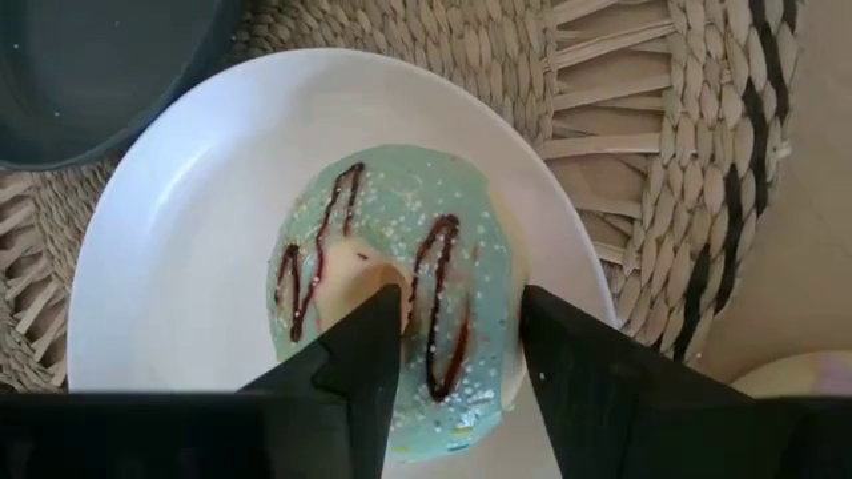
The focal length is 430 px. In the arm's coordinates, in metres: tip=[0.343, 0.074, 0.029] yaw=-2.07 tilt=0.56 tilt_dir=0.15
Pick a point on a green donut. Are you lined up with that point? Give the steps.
Green donut: at (459, 273)
Spot straight below the gripper: (467, 310)
Offset right in the picture ~ 0.001 m
Offset up in the picture ~ 0.009 m
Picture right, in the arm's axes = (cos(yaw), sin(yaw)) = (cos(-2.07), sin(-2.07)) = (-0.479, -0.878)
Picture up, in the arm's axes = (-sin(yaw), cos(yaw)) = (0.878, -0.479)
Move = offset right * picture right + offset up * picture up = 0.001 * (-0.479, -0.878) + 0.009 * (0.878, -0.479) = (0.007, -0.005) m
Target = tip + move = (0.343, 0.074) + (0.007, -0.005) = (0.350, 0.069) m
Length of the move = sqrt(0.007**2 + (-0.005)**2) = 0.009 m
Lined up (within 0.02 m)? 0.009 < 0.02, so yes
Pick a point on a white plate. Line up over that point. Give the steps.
White plate: at (175, 226)
Spot straight below the gripper: (467, 310)
Offset right in the picture ~ -0.126 m
Offset up in the picture ~ 0.027 m
Picture right, in the arm's axes = (cos(yaw), sin(yaw)) = (cos(-2.07), sin(-2.07)) = (-0.479, -0.878)
Picture up, in the arm's axes = (-sin(yaw), cos(yaw)) = (0.878, -0.479)
Move = offset right * picture right + offset up * picture up = -0.126 * (-0.479, -0.878) + 0.027 * (0.878, -0.479) = (0.084, 0.098) m
Target = tip + move = (0.343, 0.074) + (0.084, 0.098) = (0.427, 0.172) m
Length of the move = sqrt(0.084**2 + 0.098**2) = 0.129 m
Lined up to begin with (within 0.02 m)? 0.129 >= 0.02, so no
